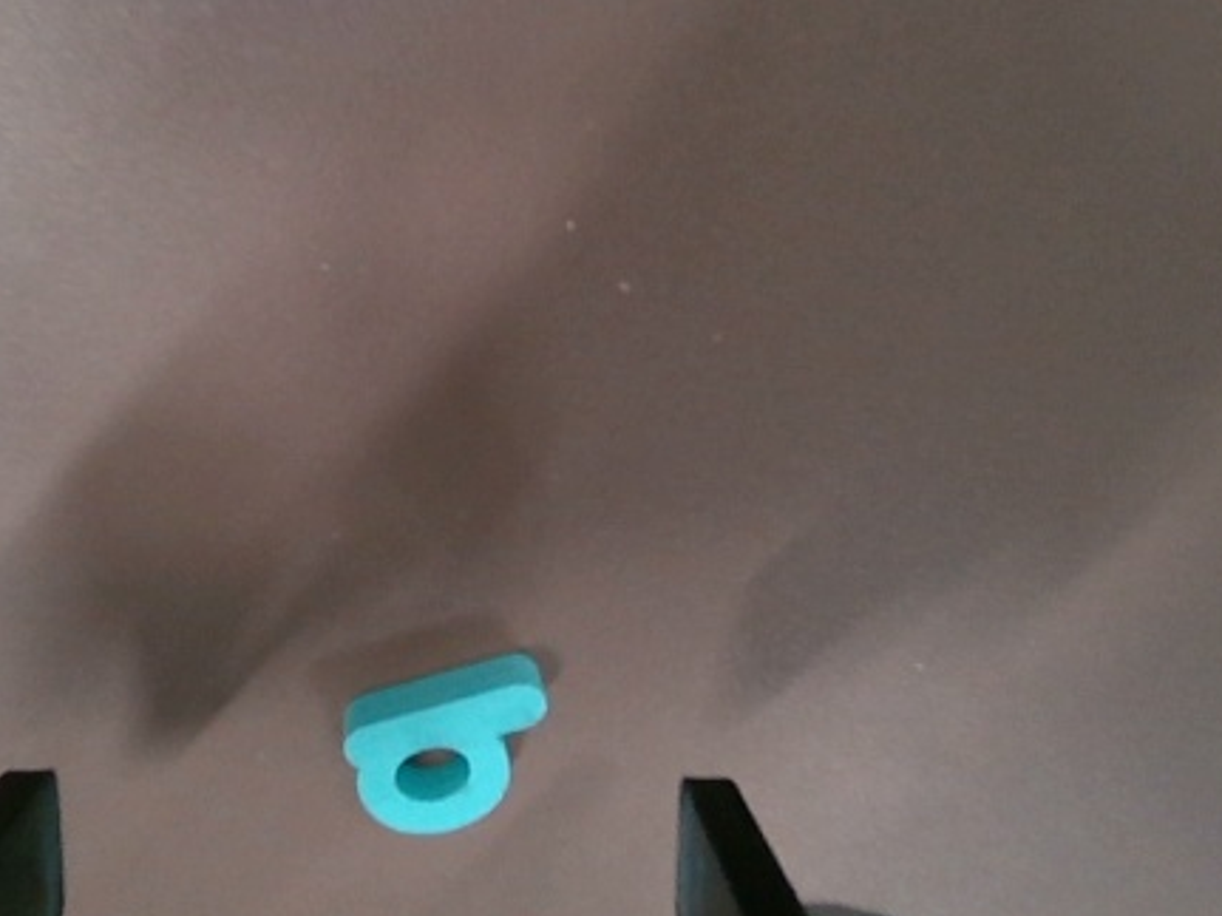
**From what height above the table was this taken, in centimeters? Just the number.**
14.4

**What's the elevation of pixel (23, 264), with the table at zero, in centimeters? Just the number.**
0.0

